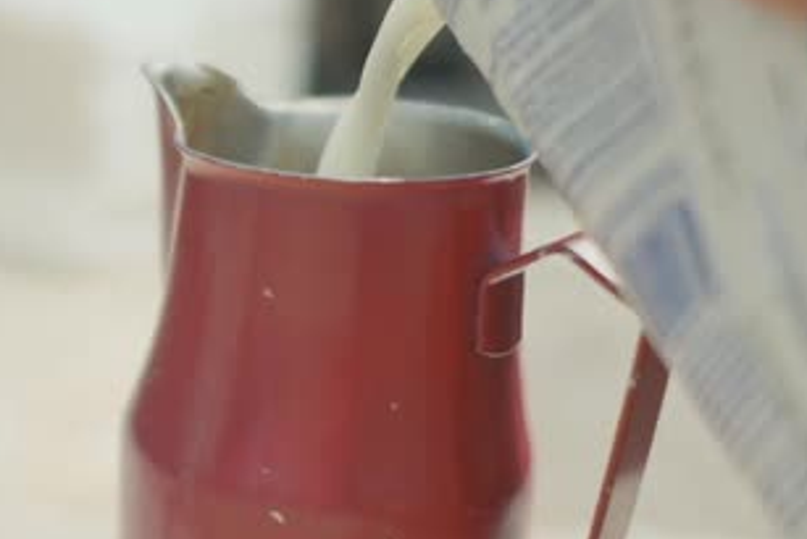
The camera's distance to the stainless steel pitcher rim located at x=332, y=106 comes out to 25.4 inches.
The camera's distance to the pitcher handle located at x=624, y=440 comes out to 23.1 inches.
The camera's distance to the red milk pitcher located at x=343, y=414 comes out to 23.4 inches.
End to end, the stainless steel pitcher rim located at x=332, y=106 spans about 2.9 inches.
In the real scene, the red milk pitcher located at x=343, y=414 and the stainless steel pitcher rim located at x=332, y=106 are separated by 3.1 inches, point to point.
